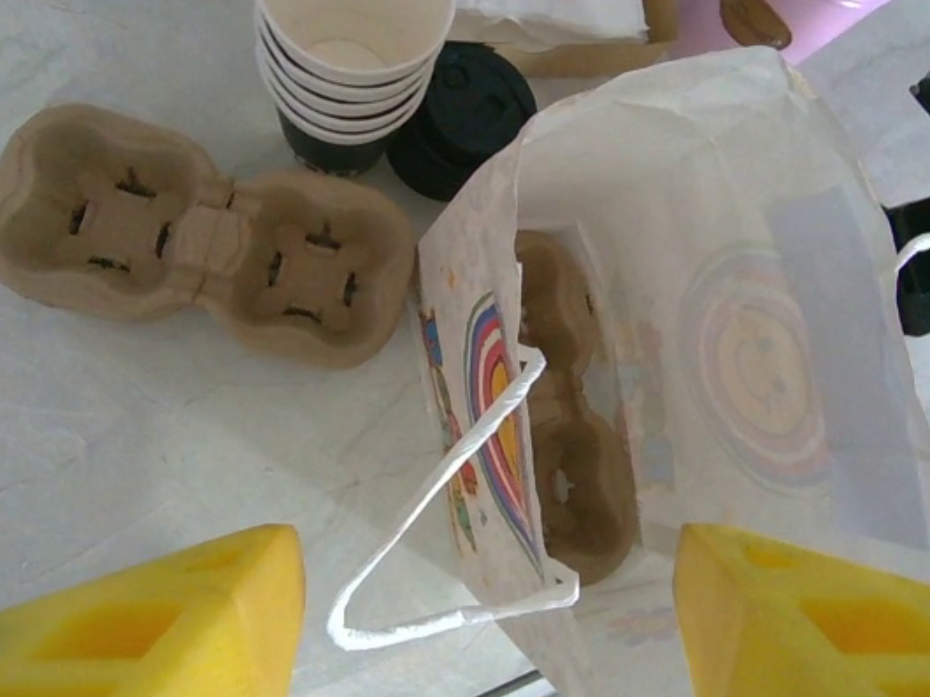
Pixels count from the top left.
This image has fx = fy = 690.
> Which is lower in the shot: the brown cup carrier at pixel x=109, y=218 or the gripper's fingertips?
The gripper's fingertips.
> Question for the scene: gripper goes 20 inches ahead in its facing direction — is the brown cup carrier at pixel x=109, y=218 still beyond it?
No.
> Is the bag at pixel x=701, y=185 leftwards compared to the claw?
No.
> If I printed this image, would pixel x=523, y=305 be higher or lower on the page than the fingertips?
Higher.
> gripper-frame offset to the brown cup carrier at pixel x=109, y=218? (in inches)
8.4 inches left; 2.2 inches down; 12.0 inches forward.
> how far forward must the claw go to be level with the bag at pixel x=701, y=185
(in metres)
0.238 metres.
